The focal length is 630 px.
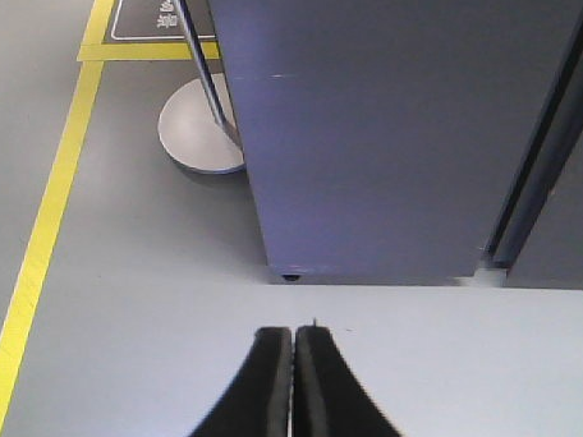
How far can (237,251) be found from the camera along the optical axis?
123.3 centimetres

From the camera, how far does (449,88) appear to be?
725mm

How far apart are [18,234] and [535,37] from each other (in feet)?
3.498

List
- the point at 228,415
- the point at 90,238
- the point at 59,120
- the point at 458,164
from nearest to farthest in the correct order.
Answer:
the point at 228,415
the point at 458,164
the point at 90,238
the point at 59,120

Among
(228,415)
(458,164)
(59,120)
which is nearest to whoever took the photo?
(228,415)

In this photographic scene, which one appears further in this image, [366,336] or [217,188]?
[217,188]

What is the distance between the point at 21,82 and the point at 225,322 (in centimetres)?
83.3

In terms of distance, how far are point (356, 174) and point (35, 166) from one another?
0.838 m

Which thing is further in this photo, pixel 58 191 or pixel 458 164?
pixel 58 191

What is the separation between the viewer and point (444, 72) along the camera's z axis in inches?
27.72

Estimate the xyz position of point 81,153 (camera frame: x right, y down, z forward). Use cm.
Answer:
(-46.0, -14.1, 140.2)

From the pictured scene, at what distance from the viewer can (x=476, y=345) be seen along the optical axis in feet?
3.586

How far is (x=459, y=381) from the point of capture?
106.5cm

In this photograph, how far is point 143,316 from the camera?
1185 mm

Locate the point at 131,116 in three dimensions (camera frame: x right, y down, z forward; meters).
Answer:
(-0.360, -0.229, 1.439)

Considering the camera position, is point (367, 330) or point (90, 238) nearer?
point (367, 330)

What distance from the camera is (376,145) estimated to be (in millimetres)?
816

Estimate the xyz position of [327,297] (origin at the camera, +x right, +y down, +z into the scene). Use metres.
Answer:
(0.068, 0.146, 1.164)

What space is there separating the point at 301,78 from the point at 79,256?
29.01 inches

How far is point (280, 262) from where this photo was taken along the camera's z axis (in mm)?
1114

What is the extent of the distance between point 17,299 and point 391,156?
0.805 metres

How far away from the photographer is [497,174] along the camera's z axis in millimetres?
857

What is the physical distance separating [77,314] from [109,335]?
0.081 metres
